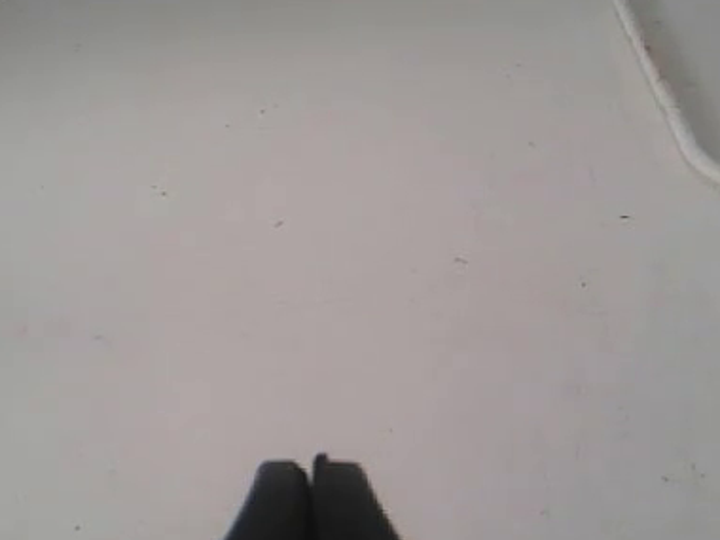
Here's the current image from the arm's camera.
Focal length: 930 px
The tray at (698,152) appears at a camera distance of 39.9 centimeters.
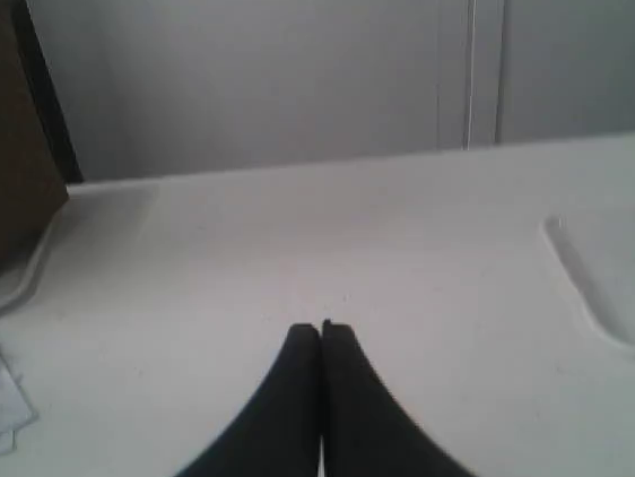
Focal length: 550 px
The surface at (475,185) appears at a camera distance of 63.5 centimeters.
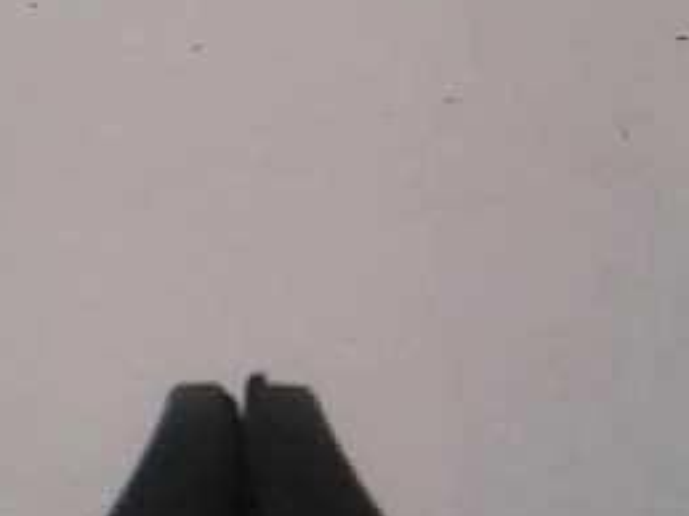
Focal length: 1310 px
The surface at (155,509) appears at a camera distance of 9.3 centimeters.
